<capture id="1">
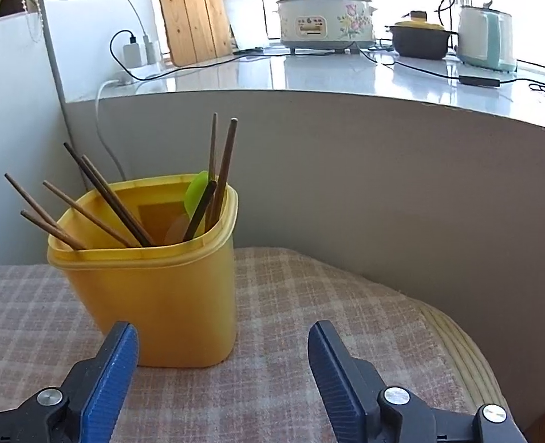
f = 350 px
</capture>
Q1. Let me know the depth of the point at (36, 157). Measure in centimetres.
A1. 53.4 centimeters

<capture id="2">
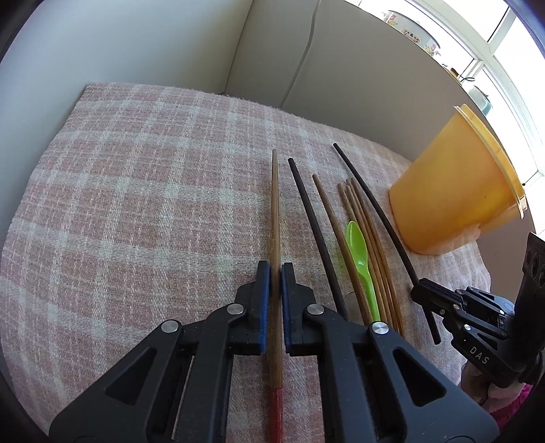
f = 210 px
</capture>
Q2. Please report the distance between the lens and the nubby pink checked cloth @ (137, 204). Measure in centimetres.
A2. 11.8 centimeters

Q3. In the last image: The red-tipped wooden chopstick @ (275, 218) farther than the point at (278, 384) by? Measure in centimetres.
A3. 4.8 centimeters

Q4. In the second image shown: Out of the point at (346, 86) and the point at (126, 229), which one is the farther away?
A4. The point at (346, 86)

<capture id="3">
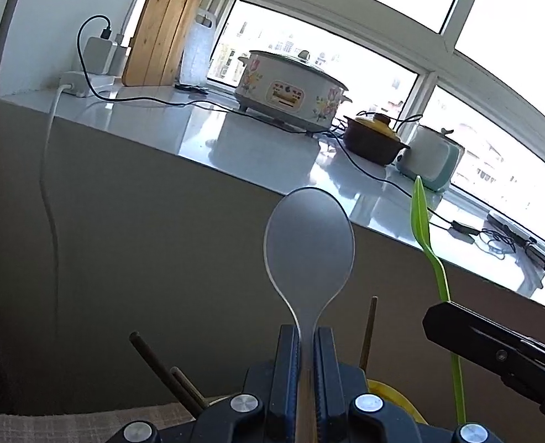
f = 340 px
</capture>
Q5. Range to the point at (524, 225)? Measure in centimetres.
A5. 110.4 centimeters

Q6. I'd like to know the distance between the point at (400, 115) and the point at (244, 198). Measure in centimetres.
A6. 87.6 centimeters

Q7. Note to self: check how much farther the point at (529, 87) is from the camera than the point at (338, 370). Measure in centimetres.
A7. 80.8 centimeters

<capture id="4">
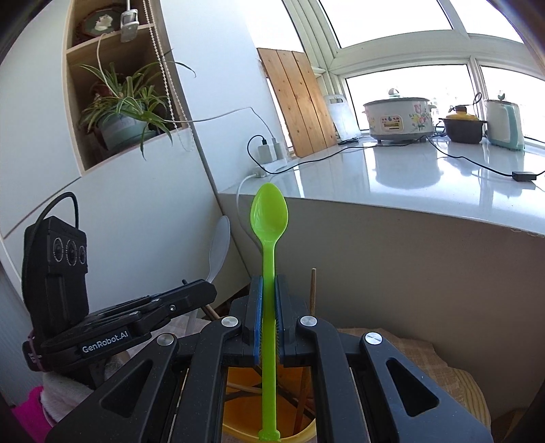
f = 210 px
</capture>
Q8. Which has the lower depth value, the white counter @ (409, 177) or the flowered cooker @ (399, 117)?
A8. The white counter

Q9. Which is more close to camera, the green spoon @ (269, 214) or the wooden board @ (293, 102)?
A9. The green spoon

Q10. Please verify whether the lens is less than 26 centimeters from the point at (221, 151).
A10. No

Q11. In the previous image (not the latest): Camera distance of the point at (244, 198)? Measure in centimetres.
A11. 30.7 centimeters

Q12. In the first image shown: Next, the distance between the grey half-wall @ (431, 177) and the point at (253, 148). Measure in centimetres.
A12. 21.6 centimeters

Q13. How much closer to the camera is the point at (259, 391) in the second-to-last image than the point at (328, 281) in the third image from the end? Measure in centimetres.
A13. 5.3 centimeters

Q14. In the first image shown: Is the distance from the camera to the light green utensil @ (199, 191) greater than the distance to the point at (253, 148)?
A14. No

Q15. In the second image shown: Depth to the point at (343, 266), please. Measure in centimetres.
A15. 15.2 centimeters

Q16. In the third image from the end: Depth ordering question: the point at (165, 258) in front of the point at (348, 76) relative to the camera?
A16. Yes

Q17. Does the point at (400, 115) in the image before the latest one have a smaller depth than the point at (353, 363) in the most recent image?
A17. No

